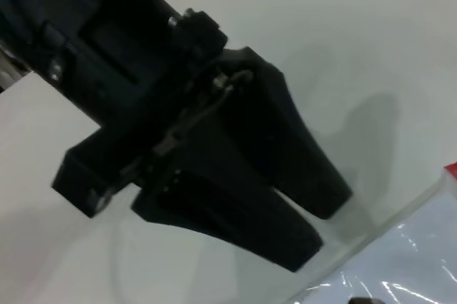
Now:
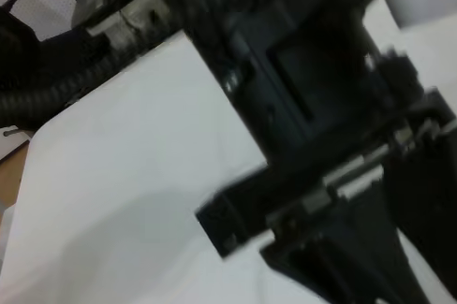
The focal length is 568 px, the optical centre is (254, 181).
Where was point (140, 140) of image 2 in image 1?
[9, 171]
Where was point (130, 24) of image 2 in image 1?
[8, 55]
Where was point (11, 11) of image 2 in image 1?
out of view
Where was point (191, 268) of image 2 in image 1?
[61, 302]
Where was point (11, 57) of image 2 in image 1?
out of view
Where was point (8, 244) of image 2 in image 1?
out of view
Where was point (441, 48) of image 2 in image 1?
[305, 64]
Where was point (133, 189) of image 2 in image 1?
[0, 223]
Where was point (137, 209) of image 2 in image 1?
[4, 245]
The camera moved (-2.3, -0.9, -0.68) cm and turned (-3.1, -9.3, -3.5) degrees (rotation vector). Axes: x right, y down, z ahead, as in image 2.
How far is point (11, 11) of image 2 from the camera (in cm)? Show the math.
Match in image 1: out of view, so can't triangulate
Depth: about 250.6 cm
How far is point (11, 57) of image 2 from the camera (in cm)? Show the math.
Match in image 1: out of view, so can't triangulate
Depth: about 227.7 cm
